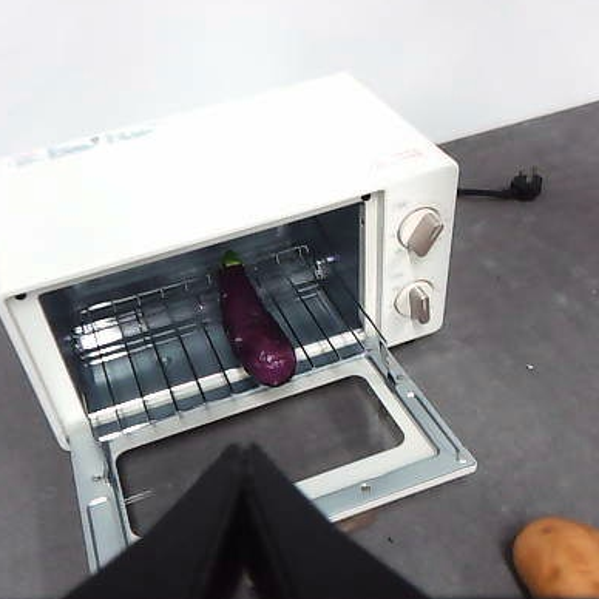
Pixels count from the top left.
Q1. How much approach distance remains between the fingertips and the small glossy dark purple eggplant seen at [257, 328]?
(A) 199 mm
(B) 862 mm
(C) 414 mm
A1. C

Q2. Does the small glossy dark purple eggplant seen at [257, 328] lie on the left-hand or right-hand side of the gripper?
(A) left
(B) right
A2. B

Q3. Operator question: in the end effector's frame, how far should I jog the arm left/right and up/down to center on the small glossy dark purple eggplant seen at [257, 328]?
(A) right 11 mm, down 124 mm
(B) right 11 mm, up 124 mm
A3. A

